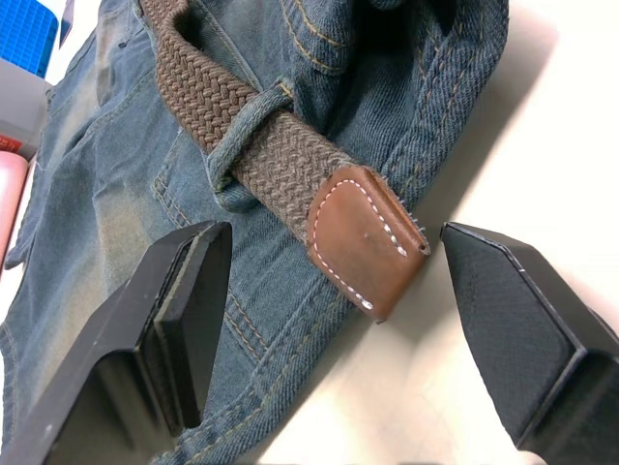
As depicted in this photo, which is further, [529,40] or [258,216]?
[258,216]

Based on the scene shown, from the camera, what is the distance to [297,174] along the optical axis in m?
0.11

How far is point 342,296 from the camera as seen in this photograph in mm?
112

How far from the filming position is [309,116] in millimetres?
119

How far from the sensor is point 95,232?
25.1cm

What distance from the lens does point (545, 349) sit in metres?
0.06

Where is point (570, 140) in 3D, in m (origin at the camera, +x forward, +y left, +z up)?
(0.090, -0.063, 0.022)

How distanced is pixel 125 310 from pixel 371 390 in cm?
7.3

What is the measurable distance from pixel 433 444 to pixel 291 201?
0.07 meters

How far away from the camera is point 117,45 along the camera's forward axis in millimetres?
346

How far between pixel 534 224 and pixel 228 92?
10.2 centimetres

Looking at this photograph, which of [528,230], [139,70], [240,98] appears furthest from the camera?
[139,70]

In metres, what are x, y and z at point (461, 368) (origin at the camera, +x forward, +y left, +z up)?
(0.092, -0.037, -0.033)

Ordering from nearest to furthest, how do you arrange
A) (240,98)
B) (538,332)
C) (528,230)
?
(538,332) → (528,230) → (240,98)

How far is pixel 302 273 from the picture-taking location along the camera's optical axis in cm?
12.4

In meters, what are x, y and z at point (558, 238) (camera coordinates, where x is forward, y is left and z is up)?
(0.086, -0.057, -0.002)

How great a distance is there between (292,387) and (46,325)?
0.23m

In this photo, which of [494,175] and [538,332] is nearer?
[538,332]

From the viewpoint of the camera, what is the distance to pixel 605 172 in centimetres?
8.4

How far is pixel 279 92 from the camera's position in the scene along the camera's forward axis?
0.378ft

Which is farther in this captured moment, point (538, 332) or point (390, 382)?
point (390, 382)

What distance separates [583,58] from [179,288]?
0.11 m
